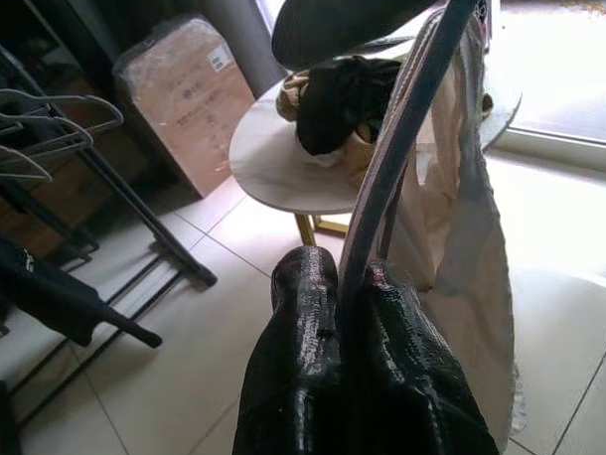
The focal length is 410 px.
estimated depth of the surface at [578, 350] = 30.5 inches.
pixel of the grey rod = [400, 140]
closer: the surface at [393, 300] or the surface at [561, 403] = The surface at [393, 300].
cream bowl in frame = No.
